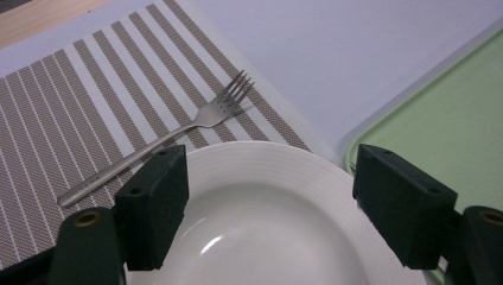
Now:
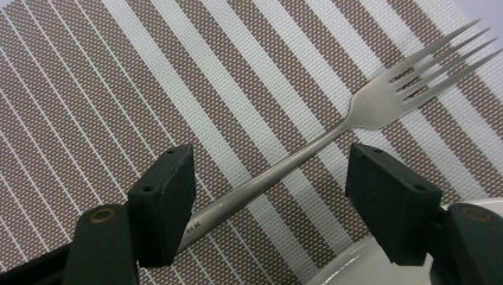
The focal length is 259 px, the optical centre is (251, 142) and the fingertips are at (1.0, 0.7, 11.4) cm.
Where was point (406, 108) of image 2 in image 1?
[226, 115]
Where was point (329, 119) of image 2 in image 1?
[183, 120]
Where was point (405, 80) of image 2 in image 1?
[224, 98]
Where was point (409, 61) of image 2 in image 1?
[226, 88]
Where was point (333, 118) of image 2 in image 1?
[185, 119]
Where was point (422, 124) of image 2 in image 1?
[237, 125]
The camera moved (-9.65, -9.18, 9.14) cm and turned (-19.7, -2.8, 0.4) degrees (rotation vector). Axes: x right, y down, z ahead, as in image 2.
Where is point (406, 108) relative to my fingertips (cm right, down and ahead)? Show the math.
Match in image 1: (226, 115)
Lens distortion: small
Without the rotation = (226, 115) rotated by (19.7, 2.8, -0.4) degrees = (236, 18)
Shift in x = 236 - 406 = -170 px
Pixels from centre = 236 - 251 = -15 px
Depth = (focal length · move right - pixels from centre · move ahead) / shift = (259 · (-9.65) - (-15) · 9.14) / (-170) = (-2499.35 - (-137.1)) / (-170) = -2362.25 / (-170) = 13.9 cm
Right of the camera = (x - centre x) · depth / focal length = (406 - 251) · 13.9 / 259 = 8.3 cm
Down from the camera = (y - centre y) · depth / focal length = (108 - 142) · 13.9 / 259 = -1.8 cm
From the fingertips = (right, down, depth) - fingertips = (8.3, -1.8, 13.9) - (1.0, 0.7, 11.4) = (7.3, -2.5, 2.5) cm
Between the fingers? no
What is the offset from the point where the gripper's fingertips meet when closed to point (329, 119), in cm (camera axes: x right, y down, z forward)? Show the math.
Match in image 1: (183, 120)
Lens distortion: small
Without the rotation = (183, 120) rotated by (19.7, 2.8, -0.4) degrees = (190, 25)
Shift in x = 190 - 329 = -139 px
Pixels from centre = 190 - 251 = -61 px
Depth = (focal length · move right - pixels from centre · move ahead) / shift = (259 · (-9.65) - (-61) · 9.14) / (-139) = (-2499.35 - (-557.54)) / (-139) = -1941.81 / (-139) = 14.0 cm
Right of the camera = (x - centre x) · depth / focal length = (329 - 251) · 14.0 / 259 = 4.2 cm
Down from the camera = (y - centre y) · depth / focal length = (119 - 142) · 14.0 / 259 = -1.2 cm
From the fingertips = (right, down, depth) - fingertips = (4.2, -1.2, 14.0) - (1.0, 0.7, 11.4) = (3.2, -1.9, 2.6) cm
Between the fingers? no
